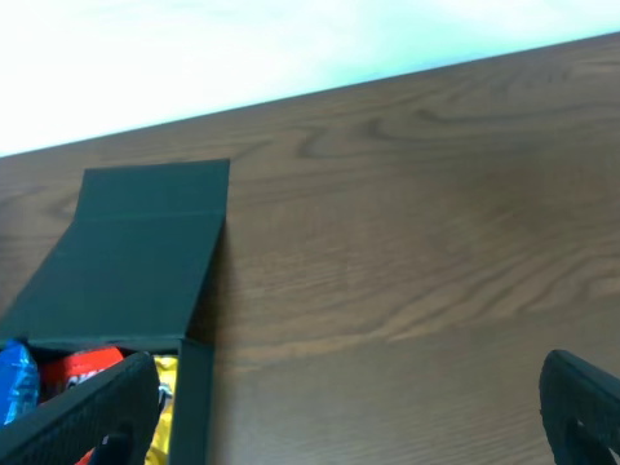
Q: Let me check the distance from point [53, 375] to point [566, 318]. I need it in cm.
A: 54
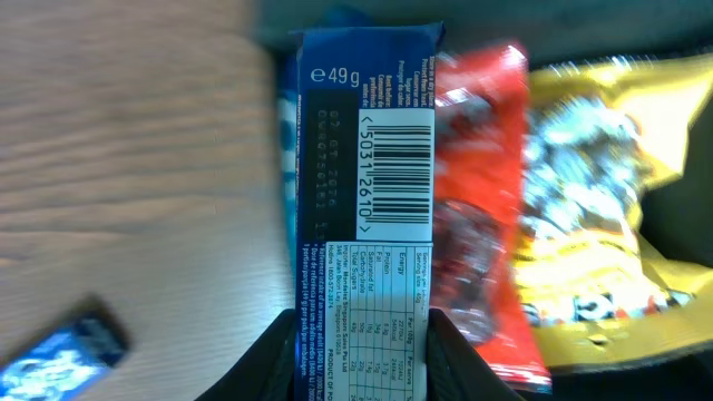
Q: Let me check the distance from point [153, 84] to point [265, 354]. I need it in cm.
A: 21
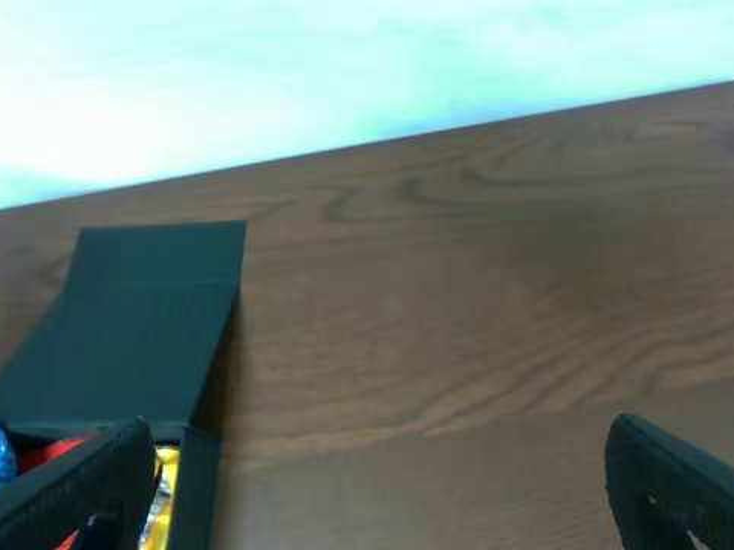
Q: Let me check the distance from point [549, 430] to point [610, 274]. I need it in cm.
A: 18
